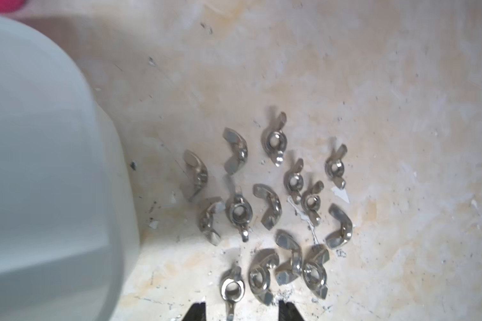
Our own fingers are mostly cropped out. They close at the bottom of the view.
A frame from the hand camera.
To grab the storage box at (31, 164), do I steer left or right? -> To grasp the storage box at (31, 164), the jaws have to slide left.
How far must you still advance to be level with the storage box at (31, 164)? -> Looking down the gripper's axis, the fingertips are behind the storage box at (31, 164) by 0.085 metres.
